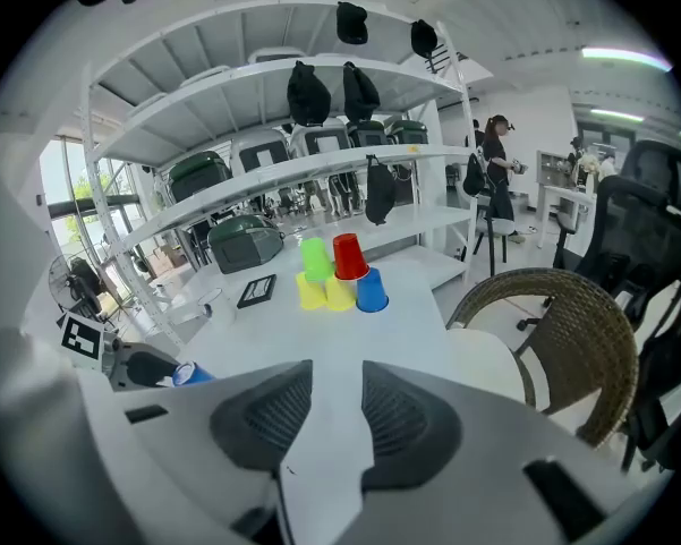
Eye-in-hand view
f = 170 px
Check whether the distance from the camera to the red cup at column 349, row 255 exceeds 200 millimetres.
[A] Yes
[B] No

[A] Yes

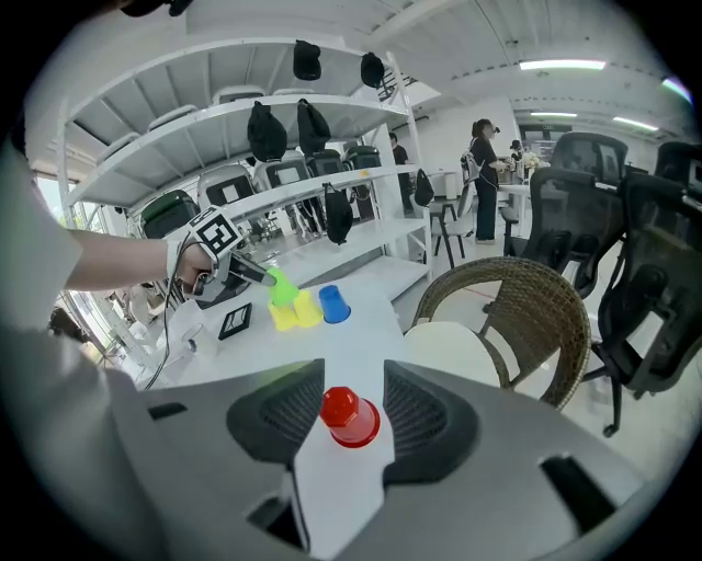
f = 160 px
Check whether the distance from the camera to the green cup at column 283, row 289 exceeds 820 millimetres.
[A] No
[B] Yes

[A] No

